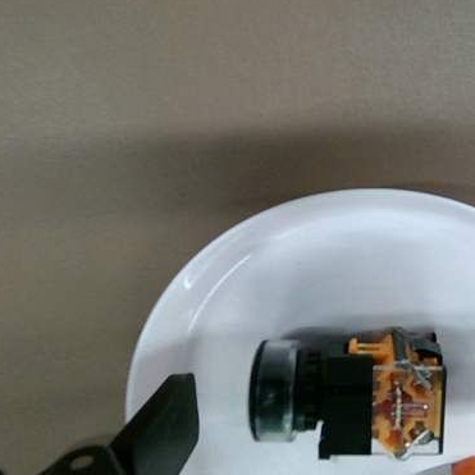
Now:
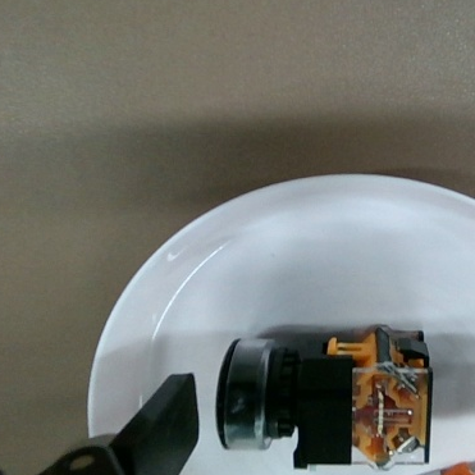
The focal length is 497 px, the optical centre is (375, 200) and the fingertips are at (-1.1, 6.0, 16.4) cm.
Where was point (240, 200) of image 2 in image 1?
[266, 213]
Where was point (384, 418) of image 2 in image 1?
[402, 411]
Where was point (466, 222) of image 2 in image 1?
[474, 231]
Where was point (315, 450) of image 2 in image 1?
[338, 441]
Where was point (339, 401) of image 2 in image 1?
[360, 396]
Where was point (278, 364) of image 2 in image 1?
[303, 362]
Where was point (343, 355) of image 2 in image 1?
[363, 354]
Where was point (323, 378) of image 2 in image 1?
[345, 375]
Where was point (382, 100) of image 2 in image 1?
[399, 120]
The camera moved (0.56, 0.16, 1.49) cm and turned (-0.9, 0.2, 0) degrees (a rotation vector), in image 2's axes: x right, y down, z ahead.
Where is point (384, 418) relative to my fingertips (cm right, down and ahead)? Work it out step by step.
Same point in image 1: (402, 411)
Lens distortion: small
Corrected for the turn = (402, 411) rotated by (0.9, -0.2, 0) degrees = (400, 402)
Shift in x = 400 − 384 = 16 px
Pixels from centre = 400 − 375 = 25 px
Depth = (focal length × move right − pixels from centre × move ahead) / shift = (497 × 0.56 − 25 × 1.49) / 16 = (278.32 − 37.25) / 16 = 241.07 / 16 = 15.1 cm
Right of the camera = (x − centre x) × depth / focal length = (384 − 375) × 15.1 / 497 = 0.3 cm
Down from the camera = (y − centre y) × depth / focal length = (418 − 200) × 15.1 / 497 = 6.6 cm
From the fingertips = (right, down, depth) − fingertips = (0.3, 6.6, 15.1) − (-1.1, 6.0, 16.4) = (1.4, 0.6, -1.3) cm
If I closed now, would that point be between the fingertips? yes
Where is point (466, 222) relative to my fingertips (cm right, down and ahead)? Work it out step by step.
Same point in image 1: (474, 231)
Lens distortion: small
Corrected for the turn = (474, 231) rotated by (0.9, -0.2, 0) degrees = (472, 223)
Shift in x = 472 − 466 = 6 px, too small to triangulate
Depth by eye ≈ 16.1 cm
Right of the camera = (x − centre x) × depth / focal length = (466 − 375) × 16.1 / 497 = 2.9 cm
Down from the camera = (y − centre y) × depth / focal length = (222 − 200) × 16.1 / 497 = 0.7 cm
From the fingertips = (right, down, depth) − fingertips = (2.9, 0.7, 16.1) − (-1.1, 6.0, 16.4) = (4.0, -5.3, -0.3) cm
If I closed now, would that point be between the fingertips? no
